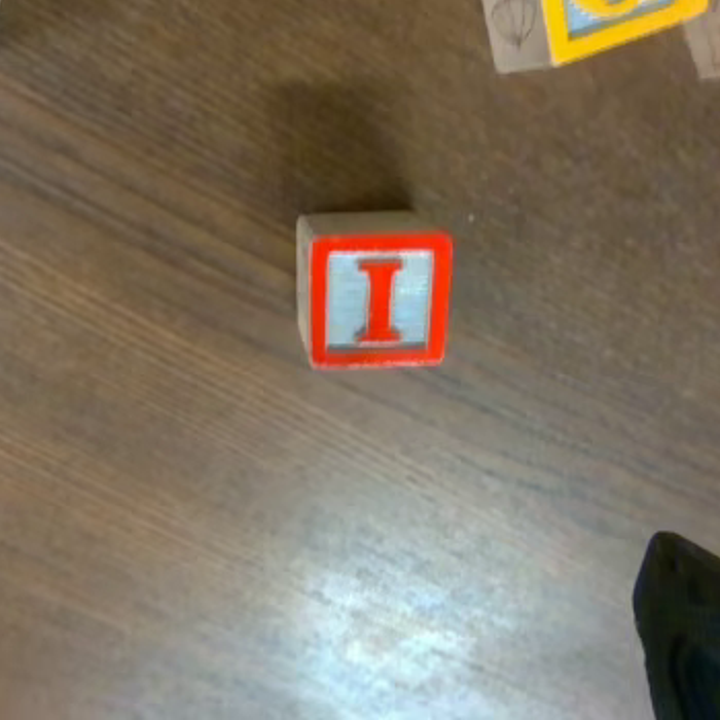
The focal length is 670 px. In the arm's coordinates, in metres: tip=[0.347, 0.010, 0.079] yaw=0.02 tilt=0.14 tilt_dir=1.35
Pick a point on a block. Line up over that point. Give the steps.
Block: pixel (371, 256)
Going straight down, the gripper lands at: (249, 371)
Offset right in the picture ≈ 0.025 m
Offset up in the picture ≈ 0.038 m
Picture right, in the arm's axes = (cos(yaw), sin(yaw)) = (cos(0.02), sin(0.02)) = (1.000, 0.020)
Picture up, in the arm's axes = (-sin(yaw), cos(yaw)) = (-0.020, 1.000)
Move = offset right × picture right + offset up × picture up = 0.025 × (1.000, 0.020) + 0.038 × (-0.020, 1.000) = (0.024, 0.038) m
New position = tip + move = (0.347, 0.010) + (0.024, 0.038) = (0.371, 0.048) m
Distance to move = √(0.024² + 0.038²) = 0.045 m
Lined up to begin with (within 0.02 m)? 0.045 ≥ 0.02, so no
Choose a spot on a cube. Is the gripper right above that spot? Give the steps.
Cube: pixel (558, 19)
Going straight down, the gripper lands at: (249, 371)
Offset right in the picture ≈ 0.059 m
Offset up in the picture ≈ 0.083 m
Picture right, in the arm's axes = (cos(yaw), sin(yaw)) = (cos(0.02), sin(0.02)) = (1.000, 0.020)
Picture up, in the arm's axes = (-sin(yaw), cos(yaw)) = (-0.020, 1.000)
Move = offset right × picture right + offset up × picture up = 0.059 × (1.000, 0.020) + 0.083 × (-0.020, 1.000) = (0.057, 0.084) m
New position = tip + move = (0.347, 0.010) + (0.057, 0.084) = (0.404, 0.094) m
Distance to move = √(0.057² + 0.084²) = 0.102 m
Lined up (within 0.02 m)? 0.102 ≥ 0.02, so no
